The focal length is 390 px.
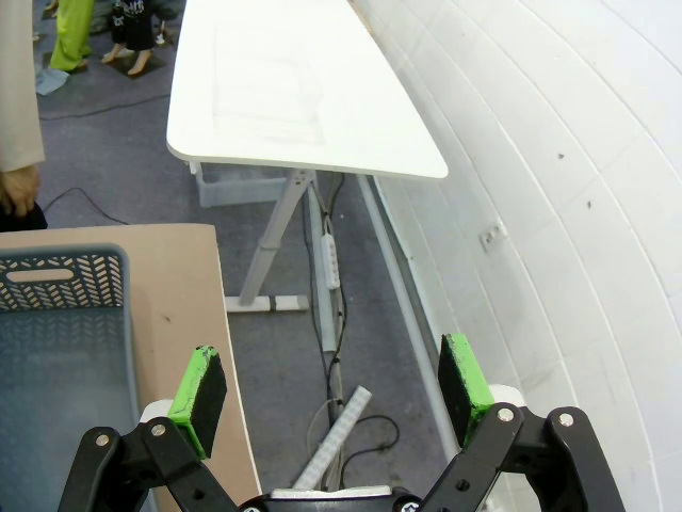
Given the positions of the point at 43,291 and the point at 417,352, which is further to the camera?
the point at 417,352

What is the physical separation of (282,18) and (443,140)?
0.83m

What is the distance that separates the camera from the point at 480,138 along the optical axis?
4.227 ft

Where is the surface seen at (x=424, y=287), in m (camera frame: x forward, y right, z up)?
(1.652, 0.342, -0.105)

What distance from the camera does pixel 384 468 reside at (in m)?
1.40

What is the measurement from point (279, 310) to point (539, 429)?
5.285 ft

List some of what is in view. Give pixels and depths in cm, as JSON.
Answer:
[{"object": "white table", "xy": [289, 86], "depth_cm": 69.4}]

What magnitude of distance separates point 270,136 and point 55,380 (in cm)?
46.6

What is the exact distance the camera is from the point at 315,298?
5.768 ft

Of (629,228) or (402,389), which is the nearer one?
(629,228)

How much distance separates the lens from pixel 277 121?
24.34 inches

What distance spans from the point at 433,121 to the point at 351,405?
1.23 meters

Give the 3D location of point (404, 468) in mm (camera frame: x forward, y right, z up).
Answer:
(1428, 242, -846)

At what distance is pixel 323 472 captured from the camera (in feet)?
4.30

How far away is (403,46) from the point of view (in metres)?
1.70

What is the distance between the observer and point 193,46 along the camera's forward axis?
2.168 feet

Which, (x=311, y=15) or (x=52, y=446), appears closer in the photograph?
(x=52, y=446)

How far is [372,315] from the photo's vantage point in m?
1.80
